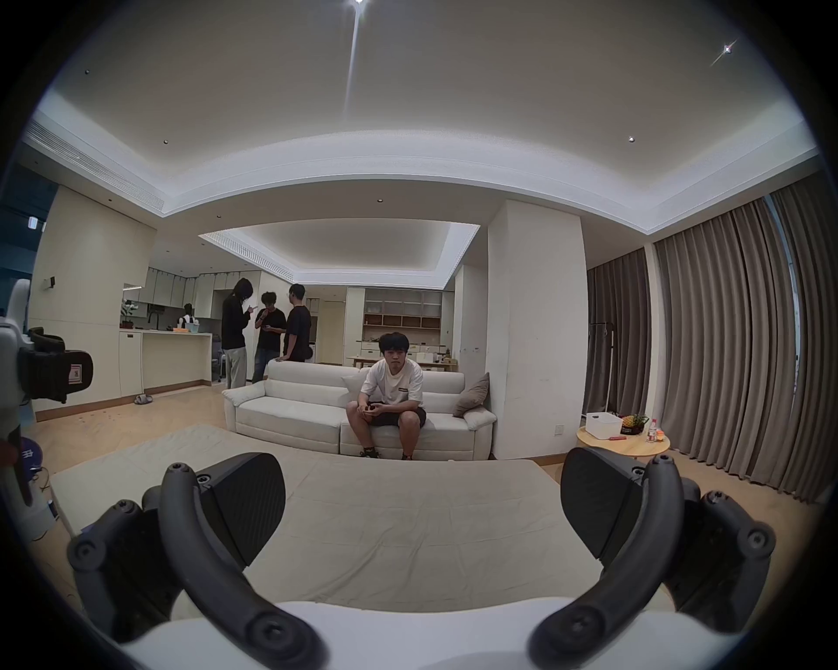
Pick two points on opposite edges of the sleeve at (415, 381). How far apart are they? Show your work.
Physical size ≈ 27.7 cm
Opposite edges: (414, 400), (416, 365)
Apparent size = √((416 − 414)² + (400 − 365)²) = 35 px
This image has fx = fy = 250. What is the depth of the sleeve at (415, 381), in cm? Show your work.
Depth = focal length × physical size / apparent size = 250 × 27.7 / 35 = 197.9 cm
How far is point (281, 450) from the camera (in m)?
1.067
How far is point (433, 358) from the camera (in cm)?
429.7
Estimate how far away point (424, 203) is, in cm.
216.4
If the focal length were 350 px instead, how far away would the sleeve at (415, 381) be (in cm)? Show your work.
Depth = focal length × physical size / apparent size = 350 × 27.7 / 35 = 277.0 cm
